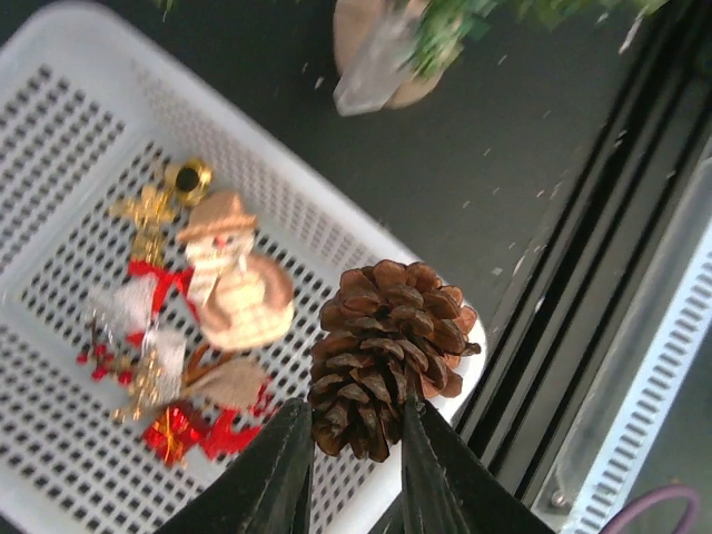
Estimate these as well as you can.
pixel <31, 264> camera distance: 352 mm
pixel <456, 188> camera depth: 372 mm
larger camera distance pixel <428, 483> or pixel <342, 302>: pixel <342, 302>
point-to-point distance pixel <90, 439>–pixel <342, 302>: 299 mm
